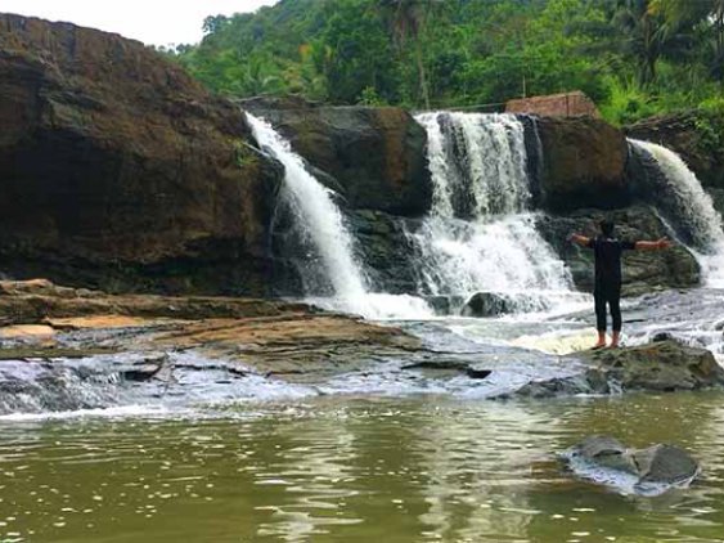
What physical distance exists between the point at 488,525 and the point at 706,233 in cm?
2735

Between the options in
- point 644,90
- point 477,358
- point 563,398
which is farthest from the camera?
point 644,90

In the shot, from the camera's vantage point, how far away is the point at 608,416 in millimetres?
7165

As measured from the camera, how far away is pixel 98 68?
19.2 meters

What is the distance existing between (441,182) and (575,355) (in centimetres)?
1621

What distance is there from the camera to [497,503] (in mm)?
4027

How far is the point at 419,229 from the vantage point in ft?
79.7

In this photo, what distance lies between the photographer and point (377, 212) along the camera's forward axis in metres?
24.3

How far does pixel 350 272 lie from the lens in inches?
875

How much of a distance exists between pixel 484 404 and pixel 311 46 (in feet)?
182

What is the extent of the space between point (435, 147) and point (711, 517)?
75.0ft

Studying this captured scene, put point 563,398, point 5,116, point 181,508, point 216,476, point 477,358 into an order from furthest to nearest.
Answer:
point 5,116 → point 477,358 → point 563,398 → point 216,476 → point 181,508

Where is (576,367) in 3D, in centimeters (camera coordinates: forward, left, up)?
(964, -223, -99)

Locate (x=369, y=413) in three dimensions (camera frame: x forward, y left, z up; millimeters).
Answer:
(7316, -61, -1118)

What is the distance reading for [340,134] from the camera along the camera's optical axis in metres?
24.9

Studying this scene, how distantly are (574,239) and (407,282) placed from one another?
1184 cm

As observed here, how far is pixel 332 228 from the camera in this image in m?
22.8

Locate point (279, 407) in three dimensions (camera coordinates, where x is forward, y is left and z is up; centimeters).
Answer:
(782, 69, -114)

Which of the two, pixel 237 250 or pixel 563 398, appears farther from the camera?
pixel 237 250

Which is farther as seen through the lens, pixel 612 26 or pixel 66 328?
pixel 612 26

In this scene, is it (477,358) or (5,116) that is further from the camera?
(5,116)

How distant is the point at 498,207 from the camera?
26.7 meters

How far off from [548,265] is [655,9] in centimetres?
2856
